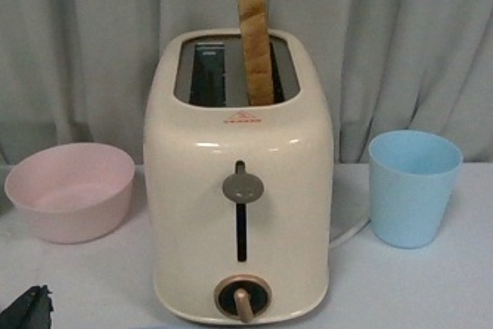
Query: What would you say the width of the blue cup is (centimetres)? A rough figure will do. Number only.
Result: 7
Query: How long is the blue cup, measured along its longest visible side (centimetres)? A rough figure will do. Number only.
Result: 10
